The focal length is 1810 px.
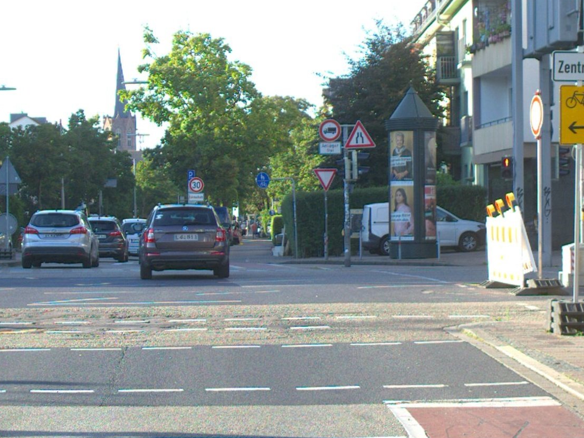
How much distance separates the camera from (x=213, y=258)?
112 feet

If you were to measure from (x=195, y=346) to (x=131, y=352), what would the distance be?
765mm

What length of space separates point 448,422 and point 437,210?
147ft

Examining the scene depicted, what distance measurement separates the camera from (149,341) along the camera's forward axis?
19.1m

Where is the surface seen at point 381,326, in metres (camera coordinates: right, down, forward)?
(1.02, 1.23, 20.89)

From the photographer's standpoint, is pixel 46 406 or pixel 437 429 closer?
pixel 437 429

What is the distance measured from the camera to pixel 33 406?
13335 mm

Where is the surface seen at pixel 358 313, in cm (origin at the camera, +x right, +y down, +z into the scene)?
(84, 118, 2279)

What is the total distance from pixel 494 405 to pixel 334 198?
52371 mm

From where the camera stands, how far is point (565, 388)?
14.5 metres

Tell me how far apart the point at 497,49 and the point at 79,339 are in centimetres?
4647

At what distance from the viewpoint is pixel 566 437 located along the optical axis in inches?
461

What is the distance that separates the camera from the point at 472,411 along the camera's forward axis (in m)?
13.0

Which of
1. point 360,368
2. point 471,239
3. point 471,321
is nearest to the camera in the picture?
point 360,368

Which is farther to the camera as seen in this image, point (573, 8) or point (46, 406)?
point (573, 8)

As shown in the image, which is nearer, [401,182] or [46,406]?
[46,406]

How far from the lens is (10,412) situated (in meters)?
12.9

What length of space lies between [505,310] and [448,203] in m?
34.2

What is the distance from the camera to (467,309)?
23503 millimetres

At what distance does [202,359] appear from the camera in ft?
56.6

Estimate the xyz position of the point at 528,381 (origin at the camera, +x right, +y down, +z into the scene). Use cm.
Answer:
(194, 133, 1496)

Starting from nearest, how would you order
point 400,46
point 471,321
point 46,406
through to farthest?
point 46,406 → point 471,321 → point 400,46

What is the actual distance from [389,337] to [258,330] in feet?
6.11
